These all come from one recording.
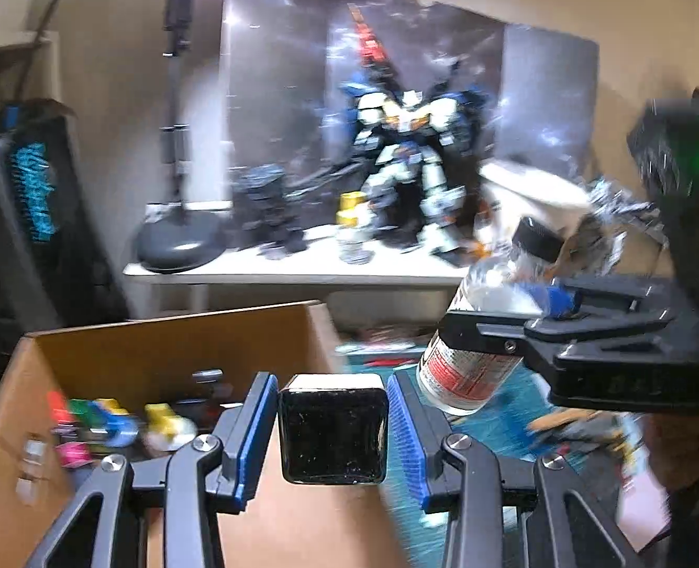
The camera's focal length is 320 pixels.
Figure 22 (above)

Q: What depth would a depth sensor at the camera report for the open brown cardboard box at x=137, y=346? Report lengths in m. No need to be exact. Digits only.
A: 0.28
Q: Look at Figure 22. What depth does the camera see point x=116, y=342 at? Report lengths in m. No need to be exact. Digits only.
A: 0.27
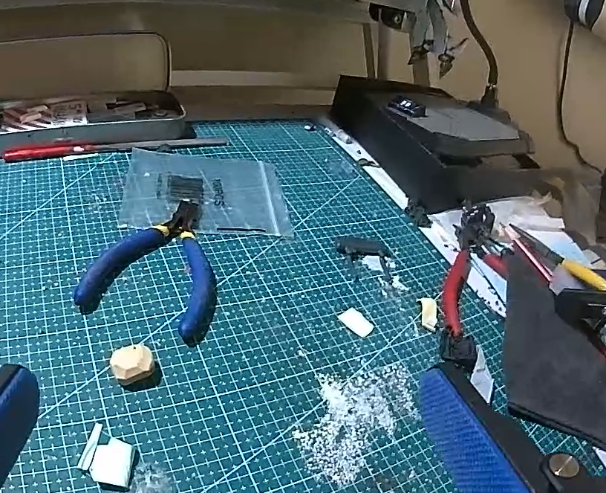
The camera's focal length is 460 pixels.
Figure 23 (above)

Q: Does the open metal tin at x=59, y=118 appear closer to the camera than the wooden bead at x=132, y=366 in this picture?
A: No
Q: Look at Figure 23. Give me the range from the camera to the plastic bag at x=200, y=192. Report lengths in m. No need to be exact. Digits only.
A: 0.30
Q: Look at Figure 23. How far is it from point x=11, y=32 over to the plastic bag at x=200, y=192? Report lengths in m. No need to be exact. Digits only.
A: 0.22
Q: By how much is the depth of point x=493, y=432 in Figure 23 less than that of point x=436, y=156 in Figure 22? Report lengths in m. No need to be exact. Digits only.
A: 0.29
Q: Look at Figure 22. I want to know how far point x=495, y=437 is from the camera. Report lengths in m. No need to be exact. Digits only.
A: 0.37
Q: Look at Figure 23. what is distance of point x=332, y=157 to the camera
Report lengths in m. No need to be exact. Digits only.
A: 0.39
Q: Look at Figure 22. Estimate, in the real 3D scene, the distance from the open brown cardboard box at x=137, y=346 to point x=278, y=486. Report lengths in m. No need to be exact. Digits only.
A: 0.21
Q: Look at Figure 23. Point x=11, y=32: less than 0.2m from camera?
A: No
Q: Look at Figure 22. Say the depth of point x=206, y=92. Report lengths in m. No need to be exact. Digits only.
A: 0.38
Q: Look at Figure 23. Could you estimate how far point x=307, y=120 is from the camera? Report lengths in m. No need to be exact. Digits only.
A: 0.43
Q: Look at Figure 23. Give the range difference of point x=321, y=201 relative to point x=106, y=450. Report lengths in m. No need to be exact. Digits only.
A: 0.18
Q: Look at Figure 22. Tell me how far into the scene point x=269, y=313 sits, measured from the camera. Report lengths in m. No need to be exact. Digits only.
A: 0.31
